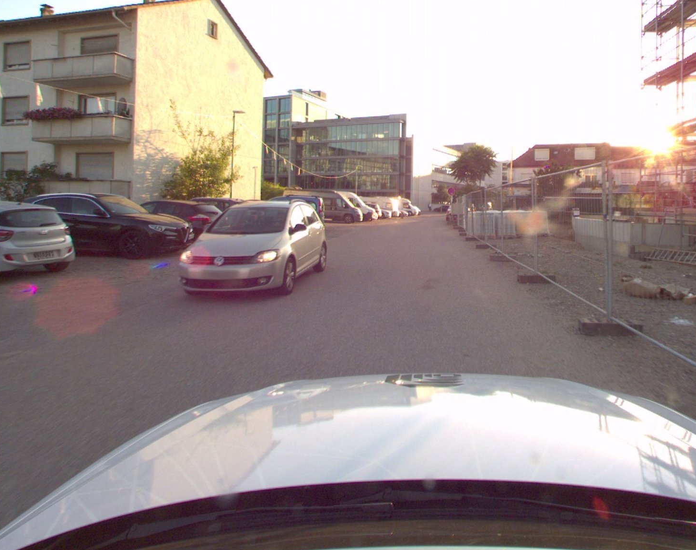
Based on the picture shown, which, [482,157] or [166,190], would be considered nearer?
[166,190]

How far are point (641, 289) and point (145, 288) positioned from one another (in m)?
8.40

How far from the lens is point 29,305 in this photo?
7893 mm

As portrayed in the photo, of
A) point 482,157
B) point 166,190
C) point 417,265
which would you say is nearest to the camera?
point 417,265

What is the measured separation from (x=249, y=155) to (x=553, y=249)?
69.0 feet

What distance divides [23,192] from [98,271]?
1795 centimetres

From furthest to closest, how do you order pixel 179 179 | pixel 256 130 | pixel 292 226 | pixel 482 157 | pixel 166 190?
pixel 482 157 > pixel 256 130 > pixel 179 179 > pixel 166 190 > pixel 292 226

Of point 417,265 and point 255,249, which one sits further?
point 417,265

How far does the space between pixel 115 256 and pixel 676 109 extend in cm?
1712

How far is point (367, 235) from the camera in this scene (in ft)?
74.2

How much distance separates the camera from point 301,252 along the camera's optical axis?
888 cm

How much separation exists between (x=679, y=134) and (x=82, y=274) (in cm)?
1779

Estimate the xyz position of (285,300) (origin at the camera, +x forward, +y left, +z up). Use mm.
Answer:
(7700, 905, -360)

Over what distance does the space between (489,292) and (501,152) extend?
30936 millimetres

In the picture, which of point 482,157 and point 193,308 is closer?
point 193,308

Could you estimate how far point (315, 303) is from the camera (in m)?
7.40

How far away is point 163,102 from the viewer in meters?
23.3

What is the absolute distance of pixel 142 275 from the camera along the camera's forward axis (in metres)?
10.7

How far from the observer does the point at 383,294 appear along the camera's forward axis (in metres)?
7.95

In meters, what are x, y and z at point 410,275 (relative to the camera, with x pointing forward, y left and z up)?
(9.79, -1.37, 0.01)

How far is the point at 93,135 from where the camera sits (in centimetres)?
2173

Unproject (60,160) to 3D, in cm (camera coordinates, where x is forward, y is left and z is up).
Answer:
(2447, 1376, 568)

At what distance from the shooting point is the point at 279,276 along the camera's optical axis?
8025mm
